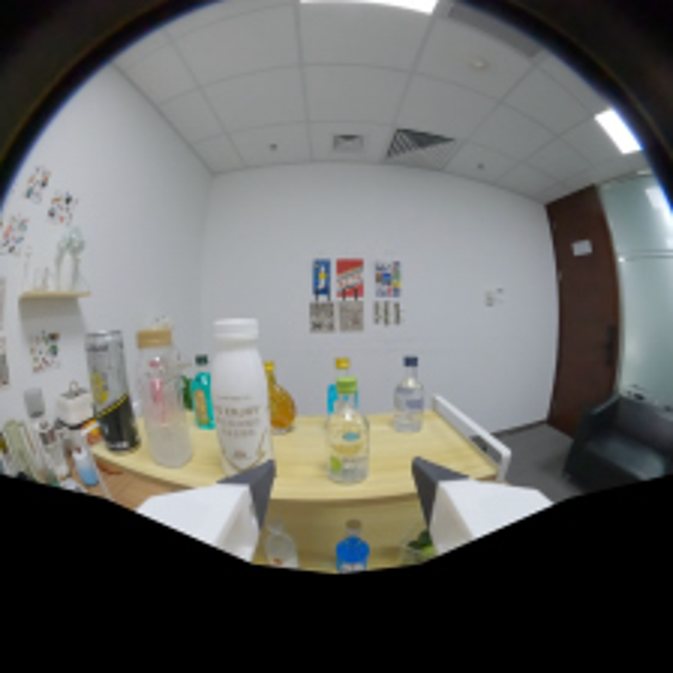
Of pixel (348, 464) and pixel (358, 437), pixel (348, 464) is lower.
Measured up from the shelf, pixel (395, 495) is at 0 in.
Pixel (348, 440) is 2 in above the shelf.
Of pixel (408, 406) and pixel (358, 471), pixel (358, 471) is lower.
